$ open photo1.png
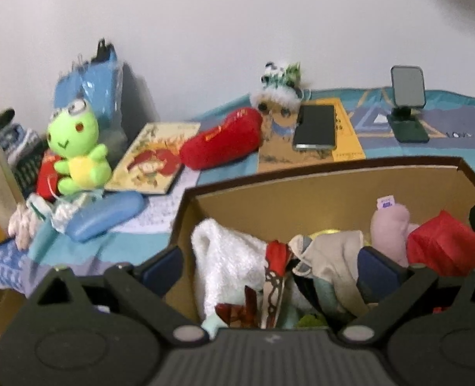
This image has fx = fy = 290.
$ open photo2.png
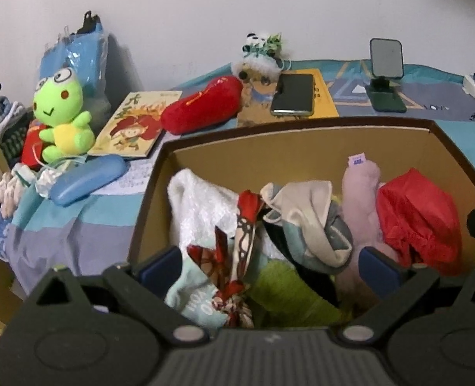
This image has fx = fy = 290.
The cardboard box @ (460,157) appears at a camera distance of 22cm.
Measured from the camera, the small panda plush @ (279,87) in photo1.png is 53cm away.
